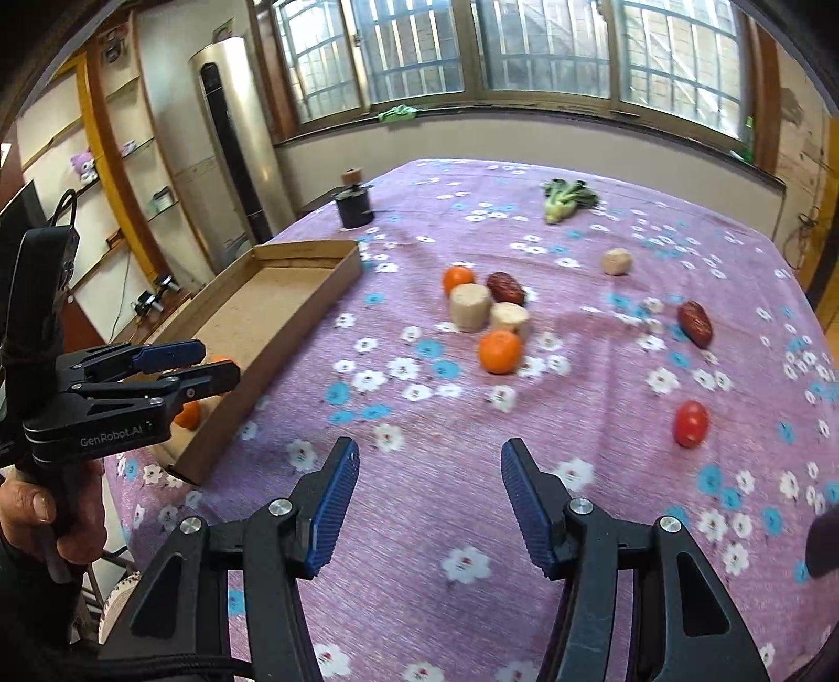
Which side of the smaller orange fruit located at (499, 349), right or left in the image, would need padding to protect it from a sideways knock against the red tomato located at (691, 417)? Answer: right
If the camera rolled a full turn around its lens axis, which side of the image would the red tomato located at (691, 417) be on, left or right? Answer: right
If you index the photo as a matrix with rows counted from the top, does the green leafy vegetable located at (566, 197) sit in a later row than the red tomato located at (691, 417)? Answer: no
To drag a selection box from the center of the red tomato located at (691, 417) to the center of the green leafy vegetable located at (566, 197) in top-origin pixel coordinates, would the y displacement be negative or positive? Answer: negative
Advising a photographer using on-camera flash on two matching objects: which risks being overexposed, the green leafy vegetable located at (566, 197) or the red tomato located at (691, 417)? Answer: the red tomato
